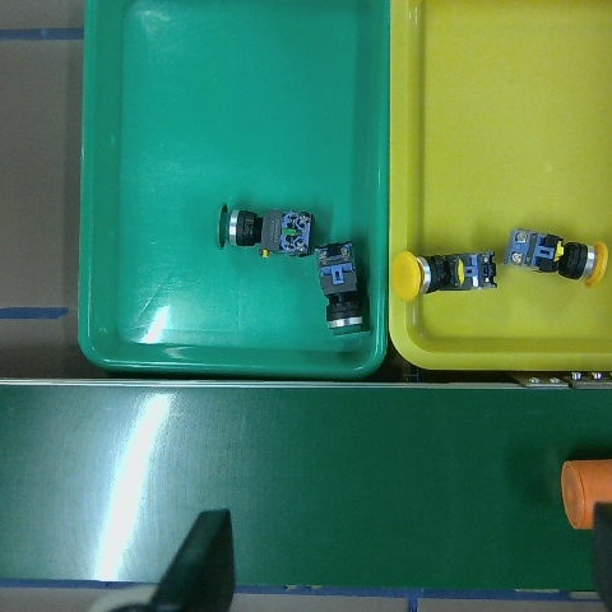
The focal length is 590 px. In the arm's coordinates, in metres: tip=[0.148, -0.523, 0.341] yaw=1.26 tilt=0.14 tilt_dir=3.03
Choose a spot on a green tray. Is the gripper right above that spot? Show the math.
Green tray: at (247, 105)
Going straight down, the gripper lands at: (393, 394)
Offset right in the image: about -0.115 m
Offset up in the image: about 0.237 m
Image right, in the arm's axes = (cos(yaw), sin(yaw)) = (cos(1.26), sin(1.26)) = (0.306, 0.952)
Image up, in the arm's axes = (-sin(yaw), cos(yaw)) = (-0.952, 0.306)
Move = offset right * image right + offset up * image up = -0.115 * (0.306, 0.952) + 0.237 * (-0.952, 0.306) = (-0.261, -0.037) m
New position = tip + move = (0.148, -0.523) + (-0.261, -0.037) = (-0.113, -0.560) m
Length of the move = sqrt((-0.261)^2 + (-0.037)^2) = 0.264 m
Lined up (within 0.02 m)? 0.264 >= 0.02, so no
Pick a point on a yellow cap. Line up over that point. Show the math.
Yellow cap: at (406, 273)
Going straight down, the gripper lands at: (393, 394)
Offset right in the image: about 0.012 m
Offset up in the image: about 0.089 m
Image right, in the arm's axes = (cos(yaw), sin(yaw)) = (cos(1.26), sin(1.26)) = (0.306, 0.952)
Image up, in the arm's axes = (-sin(yaw), cos(yaw)) = (-0.952, 0.306)
Move = offset right * image right + offset up * image up = 0.012 * (0.306, 0.952) + 0.089 * (-0.952, 0.306) = (-0.081, 0.039) m
New position = tip + move = (0.148, -0.523) + (-0.081, 0.039) = (0.067, -0.484) m
Length of the move = sqrt((-0.081)^2 + 0.039^2) = 0.090 m
Lined up before the move (within 0.02 m)? 0.090 >= 0.02, so no
